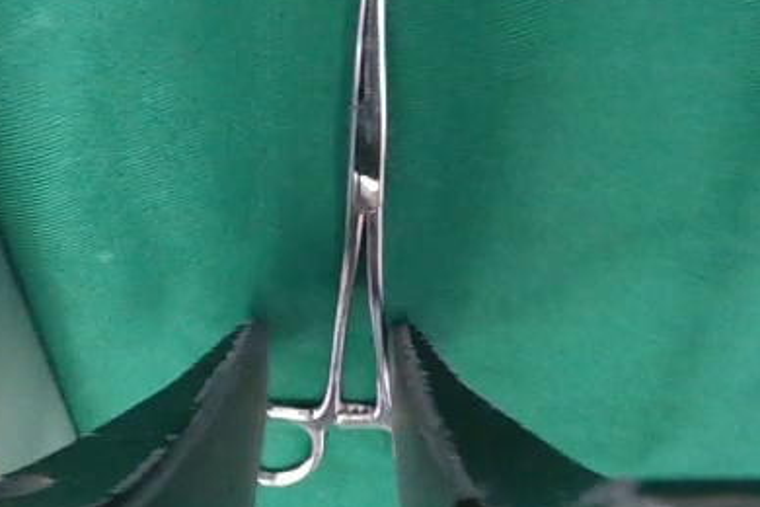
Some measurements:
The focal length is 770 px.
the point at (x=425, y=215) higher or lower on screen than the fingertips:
higher
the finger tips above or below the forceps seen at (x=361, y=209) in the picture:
below
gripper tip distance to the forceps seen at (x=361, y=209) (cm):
3.1
